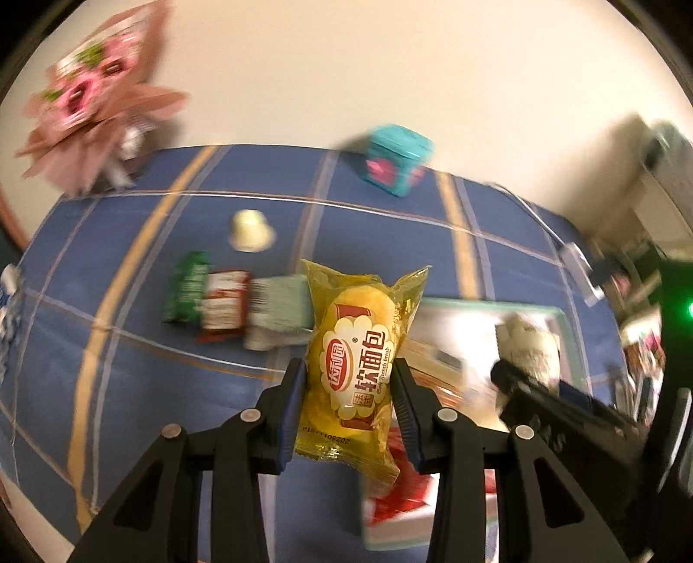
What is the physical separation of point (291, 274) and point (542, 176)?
54.0cm

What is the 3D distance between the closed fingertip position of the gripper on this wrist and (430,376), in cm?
10.8

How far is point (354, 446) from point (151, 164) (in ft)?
1.85

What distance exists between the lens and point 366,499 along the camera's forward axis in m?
0.17

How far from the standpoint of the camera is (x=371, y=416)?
0.10m

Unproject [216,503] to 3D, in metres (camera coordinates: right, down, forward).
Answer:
(-0.029, 0.046, 0.041)

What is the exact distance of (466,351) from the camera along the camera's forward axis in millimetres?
266

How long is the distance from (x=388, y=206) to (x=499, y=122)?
275mm

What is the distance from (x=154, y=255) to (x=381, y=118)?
40.3cm

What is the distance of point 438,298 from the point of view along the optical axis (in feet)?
0.96

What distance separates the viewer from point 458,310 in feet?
0.93

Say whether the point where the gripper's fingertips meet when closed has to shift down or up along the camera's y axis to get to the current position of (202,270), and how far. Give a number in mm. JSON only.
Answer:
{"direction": "up", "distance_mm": 61}

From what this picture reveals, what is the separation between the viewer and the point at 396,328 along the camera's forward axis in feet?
0.38

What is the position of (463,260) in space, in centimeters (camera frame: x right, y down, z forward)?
(15.9, -4.9, 33.1)

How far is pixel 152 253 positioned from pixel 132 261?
0.03 meters

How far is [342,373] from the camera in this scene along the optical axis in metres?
0.10

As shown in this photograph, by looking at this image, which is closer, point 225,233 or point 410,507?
point 410,507

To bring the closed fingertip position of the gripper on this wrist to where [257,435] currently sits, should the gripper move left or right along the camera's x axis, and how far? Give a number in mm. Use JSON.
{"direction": "left", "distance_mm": 26}

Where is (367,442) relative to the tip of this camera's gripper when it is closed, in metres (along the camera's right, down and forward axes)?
(0.010, 0.029, -0.026)

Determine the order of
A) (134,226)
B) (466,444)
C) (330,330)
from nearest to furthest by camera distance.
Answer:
(466,444)
(330,330)
(134,226)

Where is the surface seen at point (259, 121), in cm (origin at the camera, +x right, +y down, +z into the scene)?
(-15.0, -30.9, 37.8)

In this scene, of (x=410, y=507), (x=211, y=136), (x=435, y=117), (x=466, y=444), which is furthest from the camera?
(x=211, y=136)

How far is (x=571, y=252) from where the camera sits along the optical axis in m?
0.36

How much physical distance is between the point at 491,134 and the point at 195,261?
1.653 feet

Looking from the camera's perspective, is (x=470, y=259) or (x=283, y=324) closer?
(x=283, y=324)

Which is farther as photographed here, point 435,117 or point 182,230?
point 435,117

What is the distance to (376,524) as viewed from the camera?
16.4 cm
